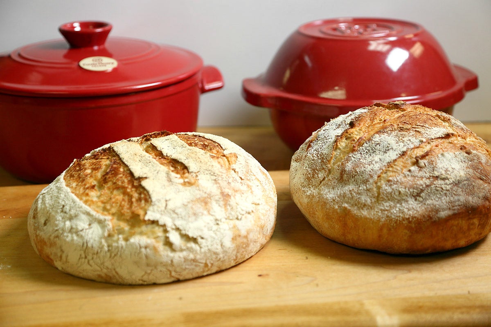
Check the length of the red ceramic bread cloche at pixel [354, 72].
=> 0.316 m
Check the length of the pot lid knob.
=> 0.065 m
Check the length of the round bread loaf at pixel [155, 210].
=> 0.269 m
For the log: distance between the red ceramic bread cloche at pixel [354, 72] and the pot lid knob at pixel [85, 33]?
=> 0.362 m
What's the depth to the pot lid knob?
=> 0.986 m
Quick one: depth of the red ceramic bread cloche at pixel [354, 72]?
=> 1.006 m
Tell me how far into the scene the round bread loaf at pixel [155, 210] sits, measured from the camera.
=> 0.786 m
